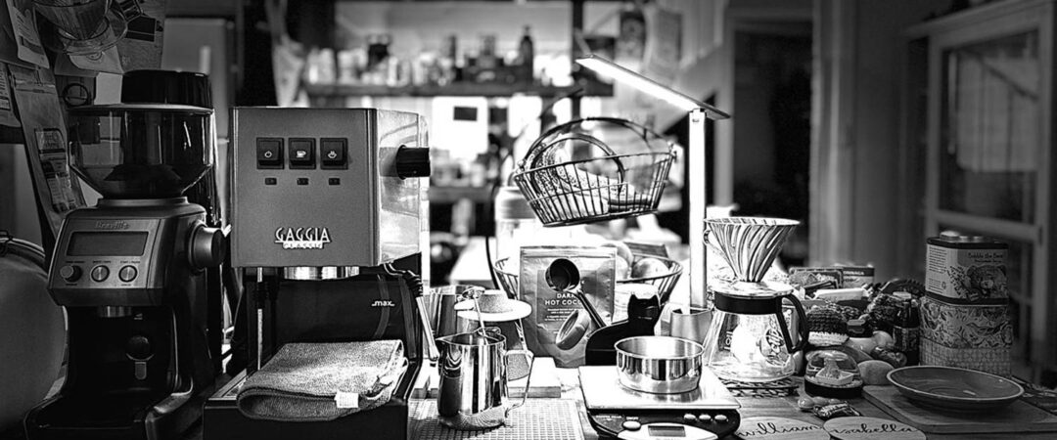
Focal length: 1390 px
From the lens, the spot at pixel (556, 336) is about 73.2 inches away.
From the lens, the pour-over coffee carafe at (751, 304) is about 66.7 inches away.
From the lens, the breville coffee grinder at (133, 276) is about 62.7 inches away.
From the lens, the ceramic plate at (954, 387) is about 67.5 inches away.
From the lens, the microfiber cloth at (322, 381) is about 60.5 inches away.
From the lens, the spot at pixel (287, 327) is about 65.9 inches away.
